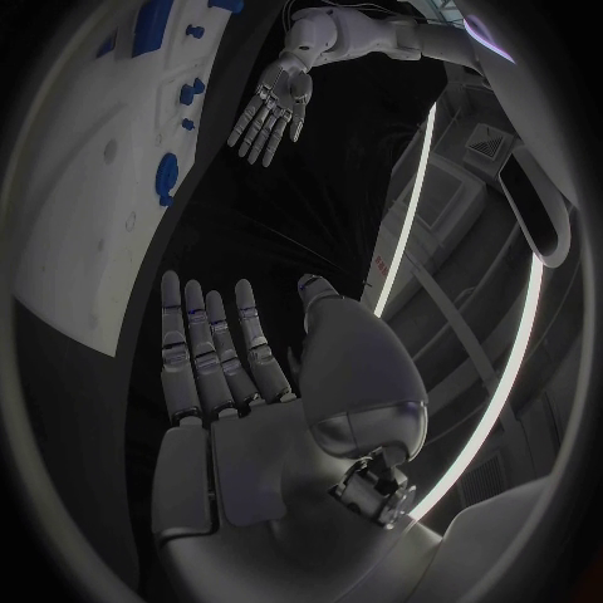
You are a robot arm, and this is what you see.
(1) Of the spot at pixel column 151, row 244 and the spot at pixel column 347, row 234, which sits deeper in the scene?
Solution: The spot at pixel column 347, row 234
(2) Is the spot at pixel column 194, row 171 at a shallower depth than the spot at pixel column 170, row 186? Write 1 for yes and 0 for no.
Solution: 0
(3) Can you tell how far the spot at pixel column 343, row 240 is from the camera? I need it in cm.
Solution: 105.5 centimeters
